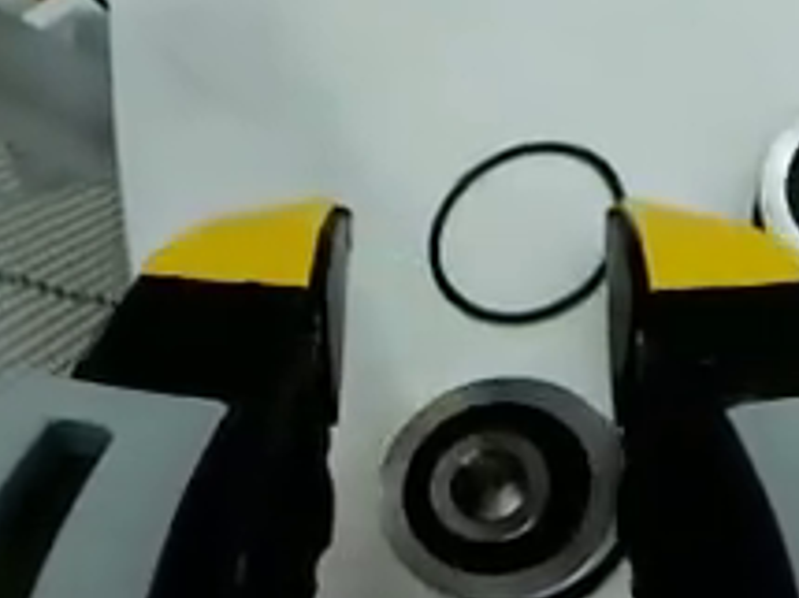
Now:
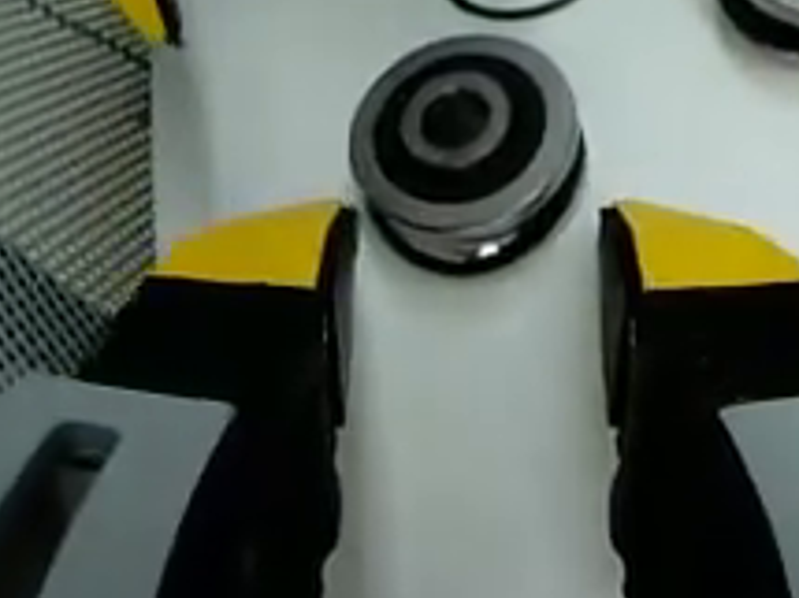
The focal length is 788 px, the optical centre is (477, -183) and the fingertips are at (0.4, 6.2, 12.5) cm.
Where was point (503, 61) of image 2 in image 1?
[528, 409]
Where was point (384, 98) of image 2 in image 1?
[410, 455]
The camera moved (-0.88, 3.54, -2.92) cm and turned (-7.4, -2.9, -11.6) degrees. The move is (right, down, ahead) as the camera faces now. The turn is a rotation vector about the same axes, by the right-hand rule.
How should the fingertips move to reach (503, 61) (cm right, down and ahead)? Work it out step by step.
Match in image 1: (528, 409)
Lens distortion: too large to triangulate
Depth ~ 13.8 cm
Right of the camera = (x - centre x) * depth / focal length = (503 - 477) * 13.8 / 788 = 0.5 cm
Down from the camera = (y - centre y) * depth / focal length = (61 - (-183)) * 13.8 / 788 = 4.3 cm
Offset = (right, down, depth) - fingertips = (0.5, 4.3, 13.8) - (0.4, 6.2, 12.5) = (0.1, -1.9, 1.3) cm
Is that point where the fingertips would close? maybe
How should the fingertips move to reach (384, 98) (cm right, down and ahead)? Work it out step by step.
Match in image 1: (410, 455)
Lens distortion: too large to triangulate
Depth ~ 13.8 cm
Right of the camera ~ -1.7 cm
Down from the camera ~ 5.2 cm
Offset = (right, down, depth) - fingertips = (-1.7, 5.2, 13.8) - (0.4, 6.2, 12.5) = (-2.1, -1.0, 1.3) cm
Is that point where the fingertips would close? maybe
